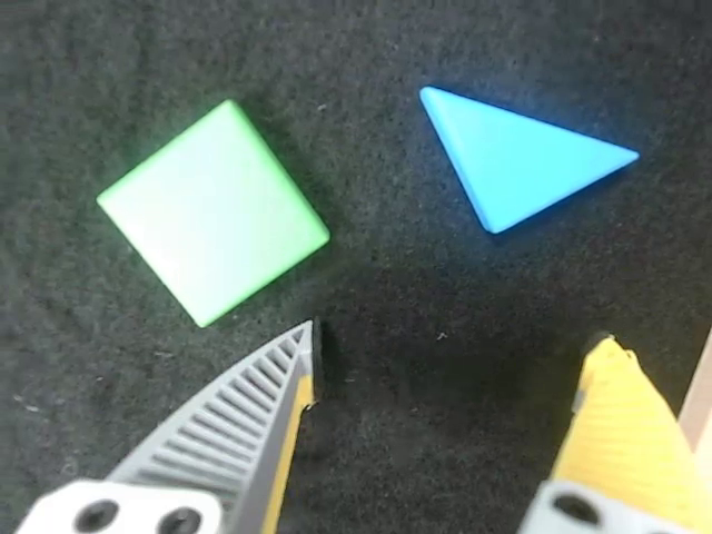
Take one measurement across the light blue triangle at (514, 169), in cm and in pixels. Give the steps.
Actual size: about 2.4 cm
Endpoints: (494, 232), (531, 118)
Apparent size = sqrt((531 - 494)^2 + (232 - 118)^2) = 120 px
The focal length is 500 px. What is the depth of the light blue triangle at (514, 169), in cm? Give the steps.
Depth = focal length * actual size / apparent size = 500 * 2.4 / 120 = 10.0 cm
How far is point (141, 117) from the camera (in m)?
0.110
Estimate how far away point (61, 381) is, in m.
0.124
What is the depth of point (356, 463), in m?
0.131
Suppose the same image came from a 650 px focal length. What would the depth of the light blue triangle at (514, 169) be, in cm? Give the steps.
Depth = focal length * actual size / apparent size = 650 * 2.4 / 120 = 13.0 cm
